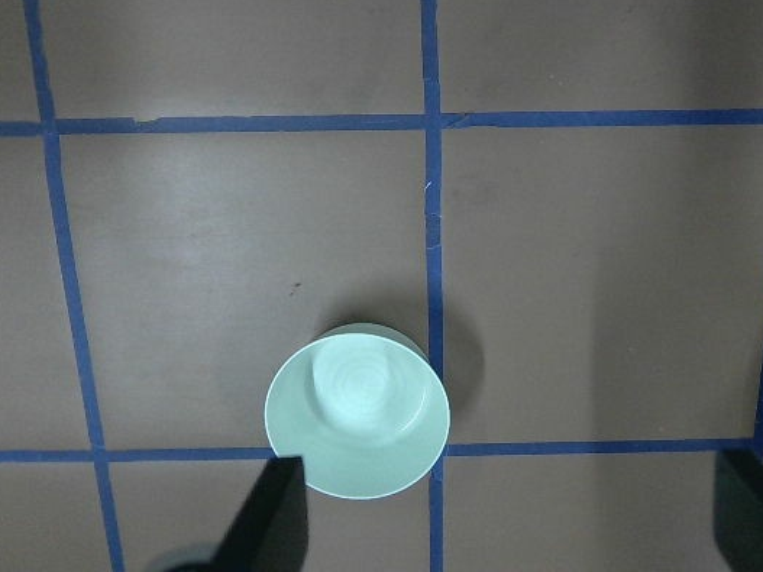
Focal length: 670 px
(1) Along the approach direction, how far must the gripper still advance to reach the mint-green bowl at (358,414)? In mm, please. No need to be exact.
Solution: 311
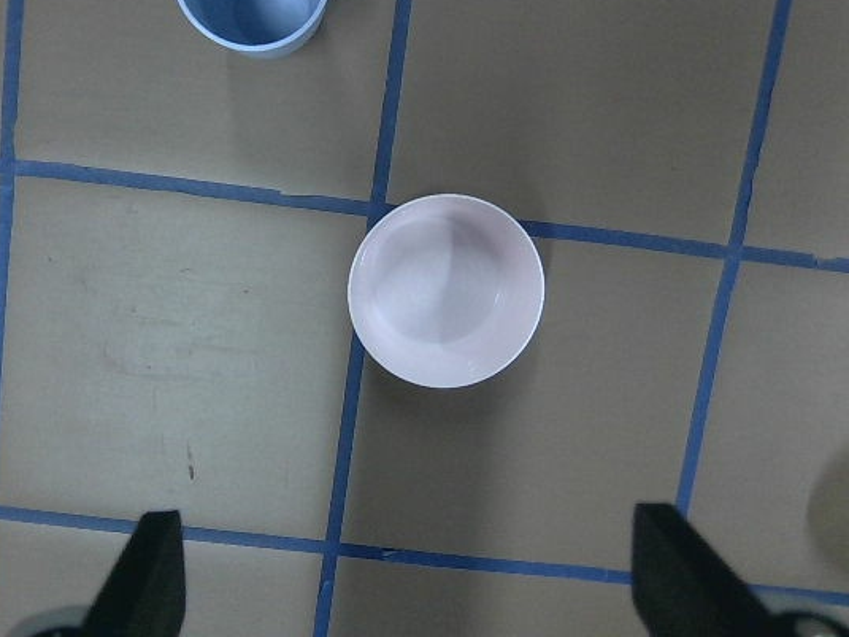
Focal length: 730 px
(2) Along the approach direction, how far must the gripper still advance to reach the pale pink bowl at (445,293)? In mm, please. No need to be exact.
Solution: 328
